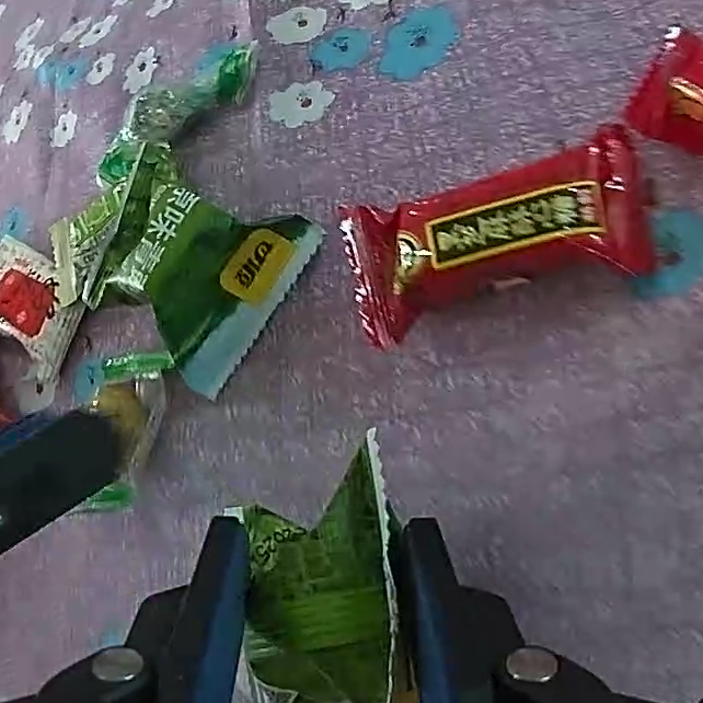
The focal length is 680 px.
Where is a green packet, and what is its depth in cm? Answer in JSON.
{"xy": [158, 113], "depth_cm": 20.2}
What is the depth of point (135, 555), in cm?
17.9
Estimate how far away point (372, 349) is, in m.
0.157
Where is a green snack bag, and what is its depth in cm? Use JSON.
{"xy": [212, 276], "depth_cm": 16.5}
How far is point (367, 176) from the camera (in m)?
0.170
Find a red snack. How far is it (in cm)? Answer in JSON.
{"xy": [523, 221], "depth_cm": 12.8}
